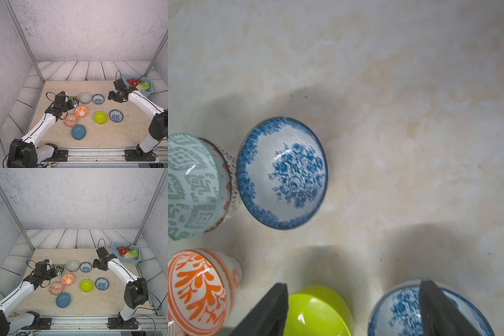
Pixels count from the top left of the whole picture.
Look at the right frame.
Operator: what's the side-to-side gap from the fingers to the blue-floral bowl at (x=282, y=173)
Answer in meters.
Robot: left 0.094m
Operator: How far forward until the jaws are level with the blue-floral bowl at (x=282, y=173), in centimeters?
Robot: 16.6cm
